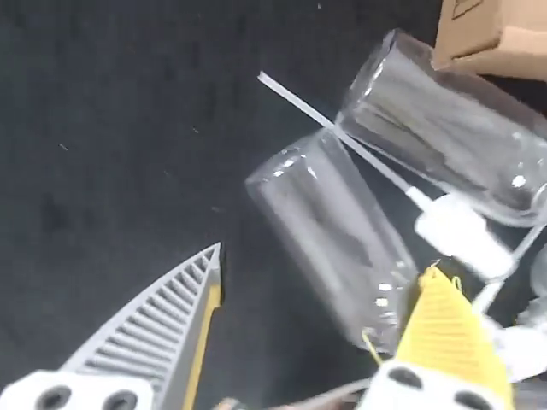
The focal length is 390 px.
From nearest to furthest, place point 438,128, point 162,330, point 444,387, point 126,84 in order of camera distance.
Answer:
point 444,387, point 162,330, point 438,128, point 126,84

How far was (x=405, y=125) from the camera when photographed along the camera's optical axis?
0.141m

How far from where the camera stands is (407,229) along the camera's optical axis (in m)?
0.183

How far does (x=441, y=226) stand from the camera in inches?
7.00

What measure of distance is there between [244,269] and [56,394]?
122 mm

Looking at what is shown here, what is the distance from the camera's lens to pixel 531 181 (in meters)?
0.146

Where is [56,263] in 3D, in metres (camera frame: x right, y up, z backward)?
(-0.101, -0.031, -0.192)

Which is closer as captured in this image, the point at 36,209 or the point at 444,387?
the point at 444,387

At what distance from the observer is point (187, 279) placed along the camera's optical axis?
11.1 centimetres

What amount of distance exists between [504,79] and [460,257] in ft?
0.265

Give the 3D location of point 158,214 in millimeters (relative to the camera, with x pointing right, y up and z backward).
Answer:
(-50, -7, -185)

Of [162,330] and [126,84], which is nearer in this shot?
[162,330]

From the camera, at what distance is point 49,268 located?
19.2 cm

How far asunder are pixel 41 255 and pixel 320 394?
0.513 ft

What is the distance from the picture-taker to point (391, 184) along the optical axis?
17.9 cm

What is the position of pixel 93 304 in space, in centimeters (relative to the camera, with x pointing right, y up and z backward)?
(-8.5, -5.2, -19.5)

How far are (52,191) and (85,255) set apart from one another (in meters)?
0.034

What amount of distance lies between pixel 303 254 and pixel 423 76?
3.58 inches

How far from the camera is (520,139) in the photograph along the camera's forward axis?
5.61 inches

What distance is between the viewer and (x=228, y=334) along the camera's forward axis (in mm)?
195

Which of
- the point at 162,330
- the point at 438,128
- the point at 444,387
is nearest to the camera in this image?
the point at 444,387
